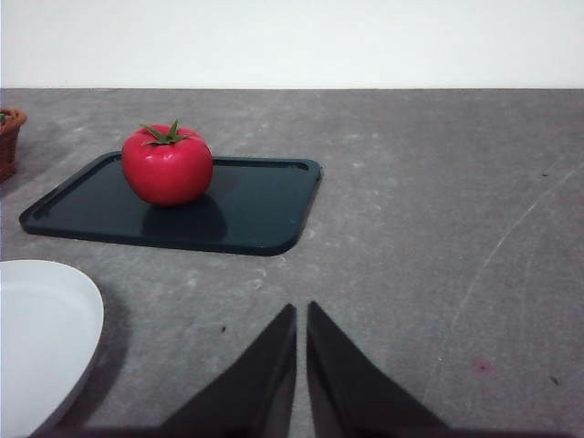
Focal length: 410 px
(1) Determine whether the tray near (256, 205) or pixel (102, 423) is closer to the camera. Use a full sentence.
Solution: In the comparison between the tray near (256, 205) and pixel (102, 423), the closer to the camera is pixel (102, 423).
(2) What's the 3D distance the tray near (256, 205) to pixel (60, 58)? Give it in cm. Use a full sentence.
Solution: The distance separating the tray near (256, 205) and pixel (60, 58) is roughly 61.3 cm.
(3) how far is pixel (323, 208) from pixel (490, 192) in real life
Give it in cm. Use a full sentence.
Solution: The Euclidean distance from pixel (490, 192) to pixel (323, 208) measures 16.0 cm.
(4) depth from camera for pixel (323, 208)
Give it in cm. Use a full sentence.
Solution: The distance from the camera to pixel (323, 208) is 38.6 cm.
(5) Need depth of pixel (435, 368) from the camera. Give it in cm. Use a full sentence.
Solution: In camera coordinates, pixel (435, 368) has a depth of 23.8 cm.
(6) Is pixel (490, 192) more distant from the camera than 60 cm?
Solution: No.
